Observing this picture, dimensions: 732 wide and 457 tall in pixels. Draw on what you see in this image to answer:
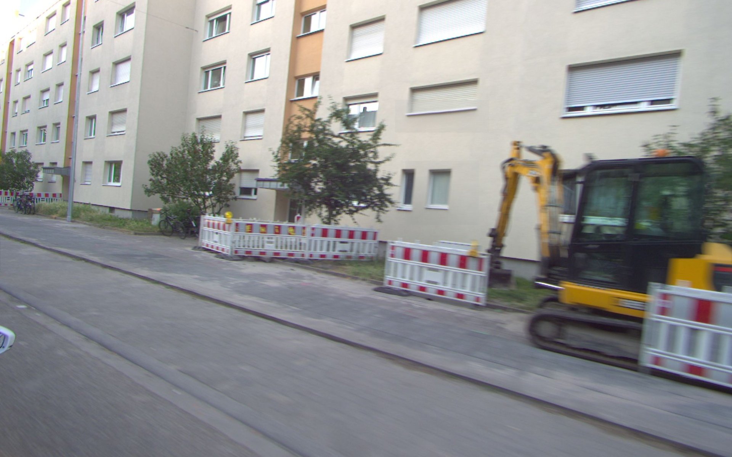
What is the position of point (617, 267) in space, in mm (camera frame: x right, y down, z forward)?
(3688, 413, 5567)

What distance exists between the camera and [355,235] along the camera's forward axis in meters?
11.1

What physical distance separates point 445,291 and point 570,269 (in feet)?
9.03

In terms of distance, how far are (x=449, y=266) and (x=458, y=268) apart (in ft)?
0.63

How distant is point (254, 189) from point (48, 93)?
22.5m

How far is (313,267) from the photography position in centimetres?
1023

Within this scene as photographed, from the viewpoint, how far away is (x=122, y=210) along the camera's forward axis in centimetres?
2067

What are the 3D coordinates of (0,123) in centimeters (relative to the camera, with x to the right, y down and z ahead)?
(-3576, -1084, 3662)

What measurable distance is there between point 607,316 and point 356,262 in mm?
6565

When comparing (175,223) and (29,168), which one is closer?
(175,223)

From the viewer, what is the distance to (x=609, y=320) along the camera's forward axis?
16.1 feet

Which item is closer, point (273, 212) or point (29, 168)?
point (273, 212)

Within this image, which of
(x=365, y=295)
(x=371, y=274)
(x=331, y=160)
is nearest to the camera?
(x=365, y=295)

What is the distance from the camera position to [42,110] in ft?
95.6

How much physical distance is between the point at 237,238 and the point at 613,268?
36.8ft

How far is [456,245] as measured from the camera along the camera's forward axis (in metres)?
12.0

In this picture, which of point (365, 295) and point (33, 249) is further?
point (33, 249)

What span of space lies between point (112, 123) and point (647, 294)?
1030 inches

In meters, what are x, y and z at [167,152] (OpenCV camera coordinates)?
(-11.19, -4.64, 21.06)

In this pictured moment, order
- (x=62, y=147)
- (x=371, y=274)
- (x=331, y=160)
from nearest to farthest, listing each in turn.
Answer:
1. (x=371, y=274)
2. (x=331, y=160)
3. (x=62, y=147)

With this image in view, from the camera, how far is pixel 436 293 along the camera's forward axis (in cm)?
762

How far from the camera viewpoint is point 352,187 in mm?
10461

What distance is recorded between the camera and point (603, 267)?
5.63 metres
